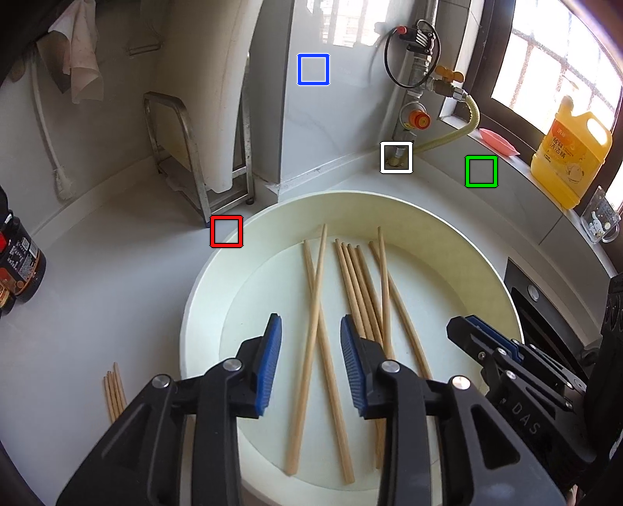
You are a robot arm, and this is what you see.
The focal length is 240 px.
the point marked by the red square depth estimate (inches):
11.7
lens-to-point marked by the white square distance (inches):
16.6
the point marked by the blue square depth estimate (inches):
8.0
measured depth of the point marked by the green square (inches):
13.9
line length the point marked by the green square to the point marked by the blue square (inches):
14.3
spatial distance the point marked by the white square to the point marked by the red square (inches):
13.7
